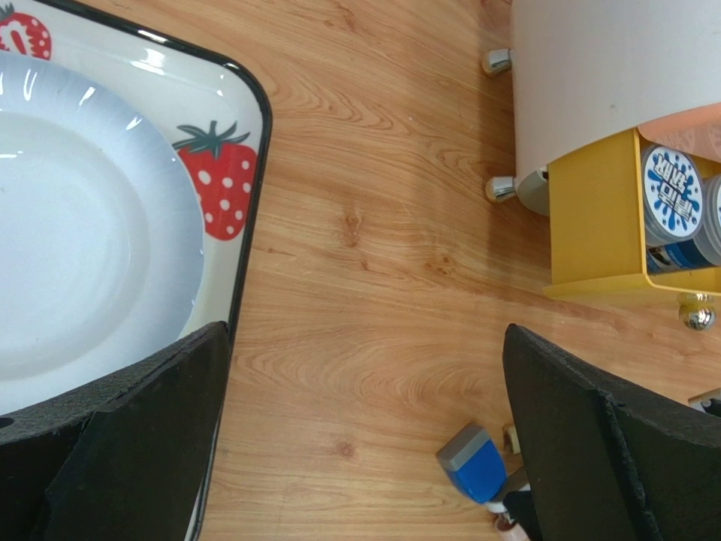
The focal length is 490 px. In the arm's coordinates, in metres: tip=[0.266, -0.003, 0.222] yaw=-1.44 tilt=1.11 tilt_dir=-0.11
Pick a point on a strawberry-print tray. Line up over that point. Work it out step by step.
Strawberry-print tray: pixel (230, 135)
Going straight down, the gripper lands at: (237, 350)
Offset right in the image ≈ -0.015 m
Offset up in the image ≈ 0.152 m
Image right, in the arm's axes = (cos(yaw), sin(yaw)) = (cos(-1.44), sin(-1.44)) = (0.130, -0.991)
Image up, in the arm's axes = (-sin(yaw), cos(yaw)) = (0.991, 0.130)
Move = offset right · image right + offset up · image up = -0.015 · (0.130, -0.991) + 0.152 · (0.991, 0.130) = (0.149, 0.035) m
Goal = tip + move = (0.266, -0.003) + (0.149, 0.035) = (0.415, 0.032) m
Length of the move = √(0.149² + 0.035²) = 0.153 m
Lined up to begin with (within 0.02 m)? 0.153 ≥ 0.02, so no
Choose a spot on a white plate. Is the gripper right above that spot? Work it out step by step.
White plate: pixel (16, 225)
Going straight down, the gripper lands at: (237, 350)
Offset right in the image ≈ -0.133 m
Offset up in the image ≈ 0.068 m
Image right, in the arm's axes = (cos(yaw), sin(yaw)) = (cos(-1.44), sin(-1.44)) = (0.130, -0.991)
Image up, in the arm's axes = (-sin(yaw), cos(yaw)) = (0.991, 0.130)
Move = offset right · image right + offset up · image up = -0.133 · (0.130, -0.991) + 0.068 · (0.991, 0.130) = (0.050, 0.141) m
Goal = tip + move = (0.266, -0.003) + (0.050, 0.141) = (0.316, 0.138) m
Length of the move = √(0.050² + 0.141²) = 0.150 m
Lined up (within 0.02 m)? 0.150 ≥ 0.02, so no
